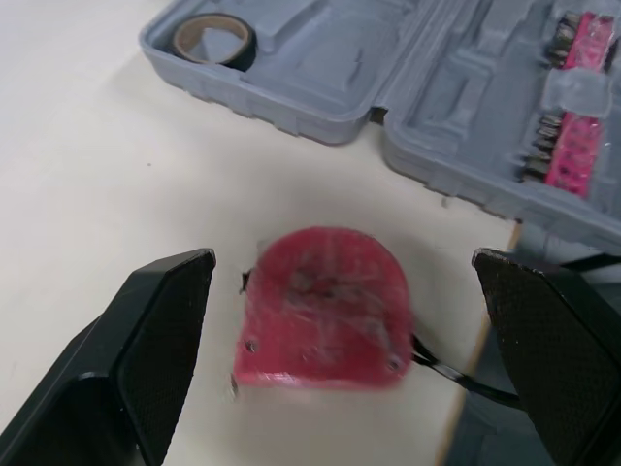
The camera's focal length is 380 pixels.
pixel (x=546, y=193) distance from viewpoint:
14.6 centimetres
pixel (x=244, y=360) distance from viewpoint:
11.6 centimetres
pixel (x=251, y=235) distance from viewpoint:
15.7 centimetres
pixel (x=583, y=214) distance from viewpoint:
14.0 centimetres
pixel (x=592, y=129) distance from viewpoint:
16.9 centimetres
